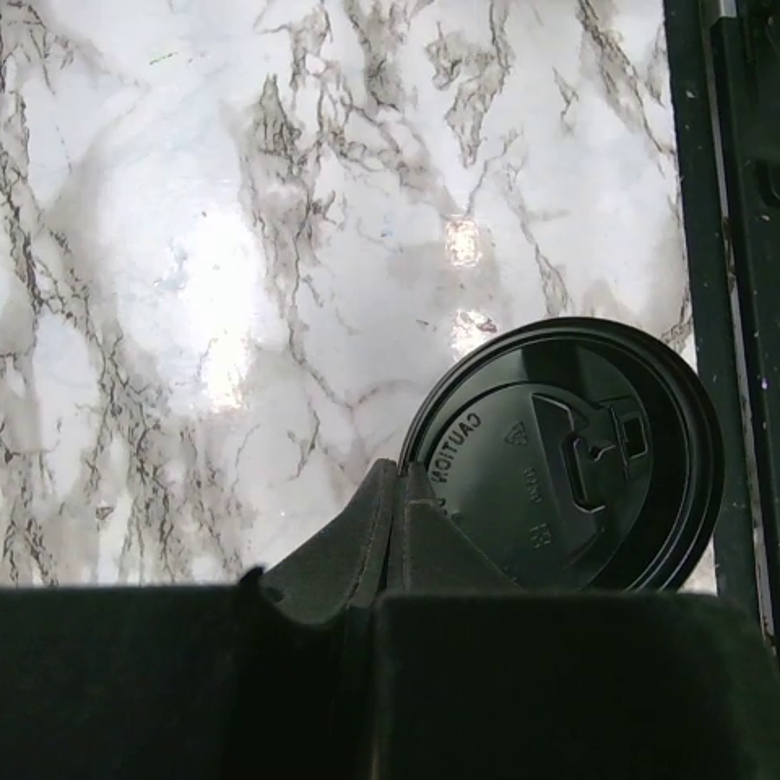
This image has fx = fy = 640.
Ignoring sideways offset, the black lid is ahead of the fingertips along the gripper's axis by 2 cm.
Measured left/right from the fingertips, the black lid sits 5 cm to the right.
